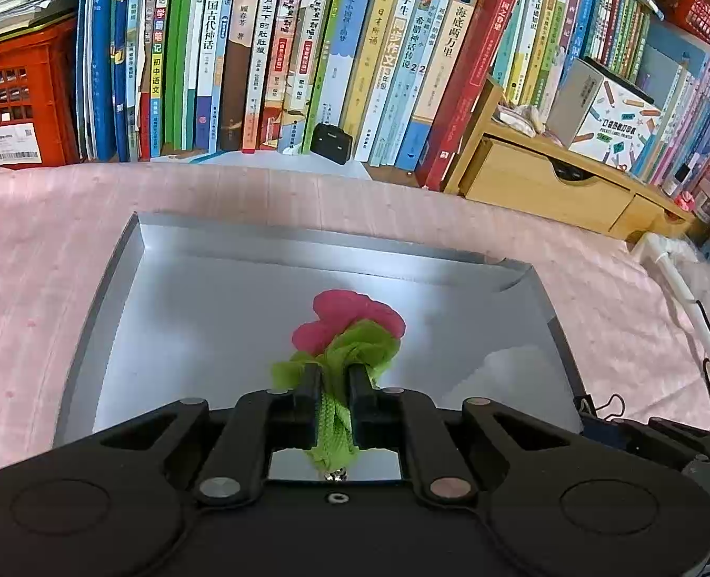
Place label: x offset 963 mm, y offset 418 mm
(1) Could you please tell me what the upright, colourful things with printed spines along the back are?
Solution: Books
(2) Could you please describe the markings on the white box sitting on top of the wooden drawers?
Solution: It has Chinese lettering and small colourful drawings scattered over its white front.
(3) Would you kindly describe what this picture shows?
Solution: A black gripper holds a bright pink and green fabric item over a shallow grey-white tray on a pink cloth, with a row of books, a wooden drawer unit and a red basket behind.
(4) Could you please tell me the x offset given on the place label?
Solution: 963 mm
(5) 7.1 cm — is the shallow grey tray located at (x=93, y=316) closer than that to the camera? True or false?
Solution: false
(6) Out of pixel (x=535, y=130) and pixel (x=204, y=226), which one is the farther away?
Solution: pixel (x=535, y=130)
